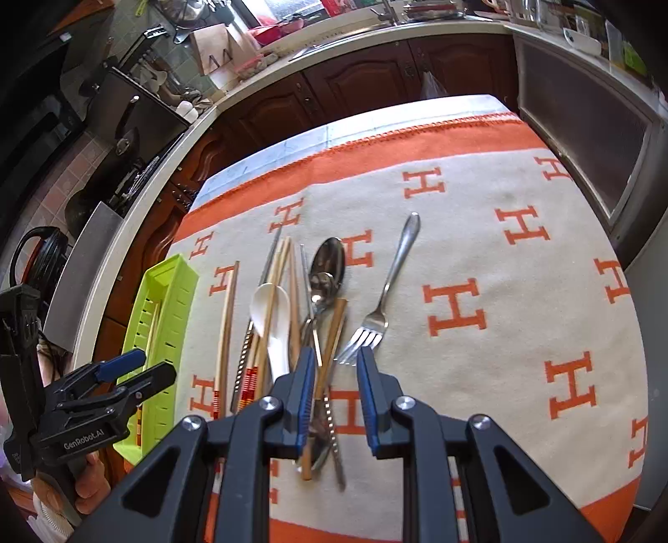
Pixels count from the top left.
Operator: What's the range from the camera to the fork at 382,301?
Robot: 20.9 centimeters.
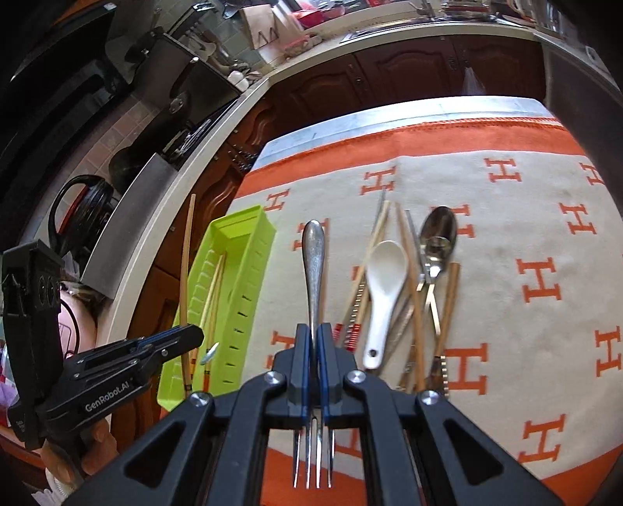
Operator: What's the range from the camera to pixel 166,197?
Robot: 45.0 centimeters.
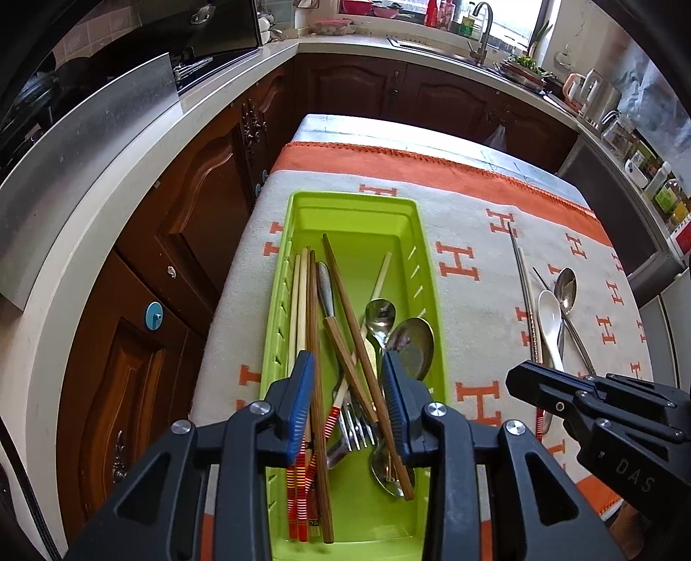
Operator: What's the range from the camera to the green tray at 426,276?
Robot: 20.1 centimeters.
